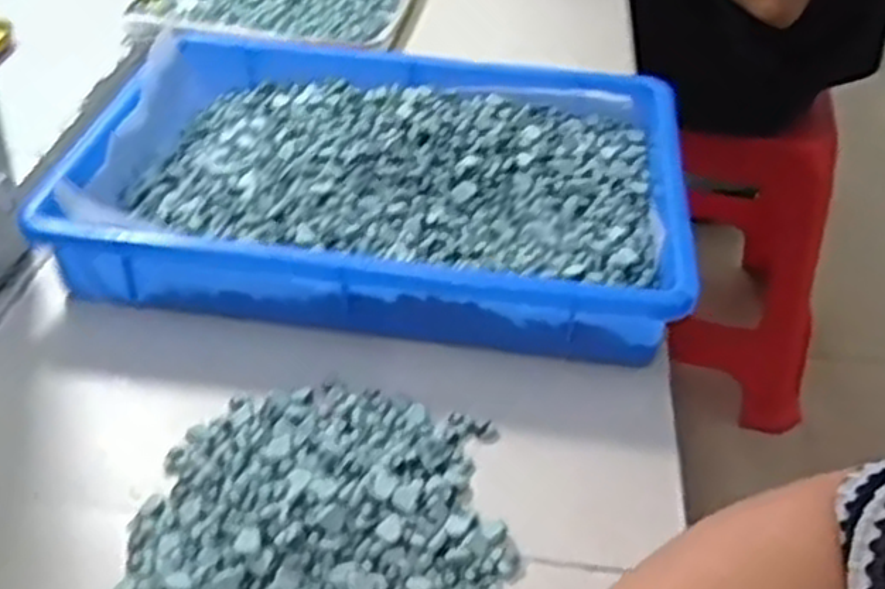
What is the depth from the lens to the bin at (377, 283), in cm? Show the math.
Opposite edges: (19, 214), (700, 287)
True size across the view ≈ 43.9 cm
Size in pixels = √((700 - 19)² + (287 - 214)²) = 685 px
Focal length ≈ 960 px
Distance = focal length × true size / size in pixels = 960 × 43.9 / 685 = 61.5 cm
